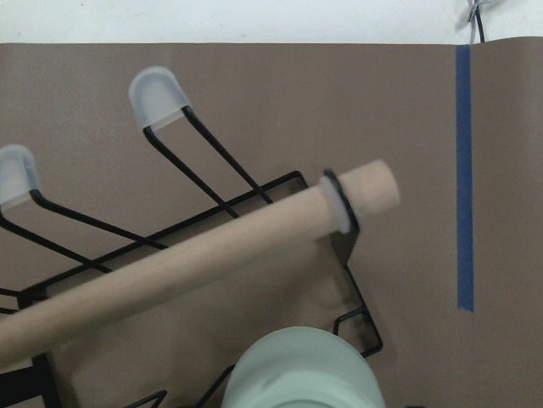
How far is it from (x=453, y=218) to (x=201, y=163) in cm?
19.0

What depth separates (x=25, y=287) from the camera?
1.004 ft

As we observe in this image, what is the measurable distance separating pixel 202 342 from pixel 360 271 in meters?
0.122

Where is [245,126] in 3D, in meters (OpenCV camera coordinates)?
(-0.021, -0.063, 0.312)

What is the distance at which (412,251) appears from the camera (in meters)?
0.276

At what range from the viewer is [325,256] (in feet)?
0.920

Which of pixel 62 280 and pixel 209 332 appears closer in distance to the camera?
pixel 209 332

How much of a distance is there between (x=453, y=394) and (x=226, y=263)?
0.221 m

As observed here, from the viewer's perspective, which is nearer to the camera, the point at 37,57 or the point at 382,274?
the point at 382,274

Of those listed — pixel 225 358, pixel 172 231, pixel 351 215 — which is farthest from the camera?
pixel 172 231

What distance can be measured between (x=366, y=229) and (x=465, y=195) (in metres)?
0.073

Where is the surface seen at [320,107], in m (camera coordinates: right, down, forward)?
(0.038, -0.077, 0.307)

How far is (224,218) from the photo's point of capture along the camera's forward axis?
298 millimetres

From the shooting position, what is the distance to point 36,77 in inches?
13.81

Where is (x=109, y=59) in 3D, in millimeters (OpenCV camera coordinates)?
(-142, -128, 344)

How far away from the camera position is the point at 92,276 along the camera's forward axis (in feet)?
0.986

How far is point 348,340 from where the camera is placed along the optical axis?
0.873ft

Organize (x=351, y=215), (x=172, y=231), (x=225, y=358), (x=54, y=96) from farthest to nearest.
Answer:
(x=54, y=96), (x=172, y=231), (x=225, y=358), (x=351, y=215)

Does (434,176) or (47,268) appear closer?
(434,176)

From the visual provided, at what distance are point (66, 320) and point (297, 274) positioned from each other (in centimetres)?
18.7

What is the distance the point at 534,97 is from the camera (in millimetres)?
285

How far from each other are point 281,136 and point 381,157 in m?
0.077

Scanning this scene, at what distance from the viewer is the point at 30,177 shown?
0.145 m
